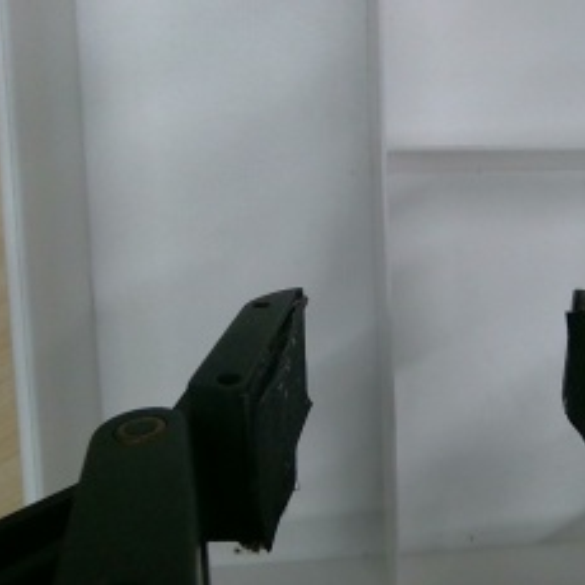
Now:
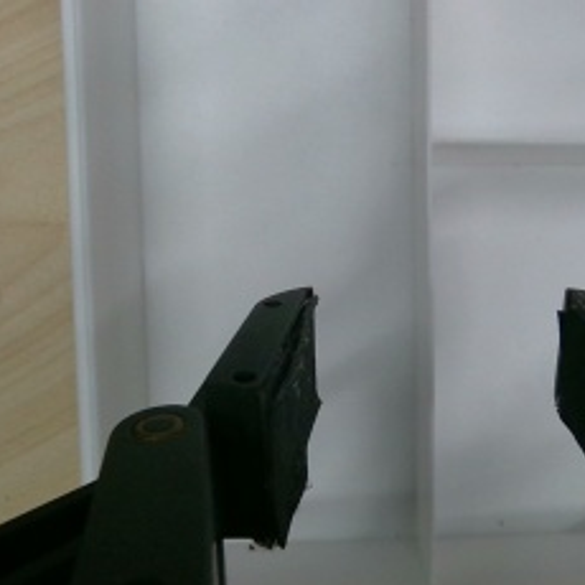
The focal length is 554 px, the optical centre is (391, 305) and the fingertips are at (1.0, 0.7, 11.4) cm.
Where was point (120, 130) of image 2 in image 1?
[61, 140]
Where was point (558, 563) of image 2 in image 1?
[532, 577]
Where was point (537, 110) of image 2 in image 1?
[499, 114]
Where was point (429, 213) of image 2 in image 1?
[385, 221]
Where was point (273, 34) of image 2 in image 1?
[223, 37]
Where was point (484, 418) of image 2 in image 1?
[453, 430]
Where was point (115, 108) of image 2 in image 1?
[54, 116]
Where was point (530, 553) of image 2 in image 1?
[503, 567]
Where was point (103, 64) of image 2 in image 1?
[38, 70]
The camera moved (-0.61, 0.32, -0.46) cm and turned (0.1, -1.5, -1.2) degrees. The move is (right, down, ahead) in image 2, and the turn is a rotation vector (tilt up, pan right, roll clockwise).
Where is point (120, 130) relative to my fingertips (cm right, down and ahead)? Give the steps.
Same point in image 1: (61, 140)
Lens distortion: small
With the camera's turn undone = (61, 140) rotated by (-0.1, 1.5, 1.2) degrees = (84, 137)
Shift in x = 84 - 120 = -36 px
Pixels from centre = 84 - 391 = -307 px
Depth = (focal length * move right - pixels from centre * move ahead) / shift = (554 * (-0.61) - (-307) * (-0.46)) / (-36) = (-337.94 - 141.22) / (-36) = -479.16 / (-36) = 13.3 cm
Right of the camera = (x - centre x) * depth / focal length = (120 - 391) * 13.3 / 554 = -6.5 cm
Down from the camera = (y - centre y) * depth / focal length = (130 - 305) * 13.3 / 554 = -4.2 cm
Offset = (right, down, depth) - fingertips = (-6.5, -4.2, 13.3) - (1.0, 0.7, 11.4) = (-7.5, -4.9, 1.9) cm
Between the fingers? no
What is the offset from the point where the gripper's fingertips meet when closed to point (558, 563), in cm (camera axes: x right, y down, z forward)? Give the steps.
Same point in image 1: (532, 577)
Lens distortion: small
With the camera's turn undone = (532, 577) rotated by (-0.1, 1.5, 1.2) degrees = (542, 583)
Shift in y = 583 - 563 = 20 px
Pixels from centre = 583 - 305 = 278 px
Depth = (focal length * move down - pixels from centre * move ahead) / shift = (554 * 0.32 - 278 * (-0.46)) / 20 = (177.28 - (-127.88)) / 20 = 305.16 / 20 = 15.3 cm
Right of the camera = (x - centre x) * depth / focal length = (558 - 391) * 15.3 / 554 = 4.6 cm
Down from the camera = (y - centre y) * depth / focal length = (563 - 305) * 15.3 / 554 = 7.1 cm
Offset = (right, down, depth) - fingertips = (4.6, 7.1, 15.3) - (1.0, 0.7, 11.4) = (3.6, 6.4, 3.9) cm
Between the fingers? no
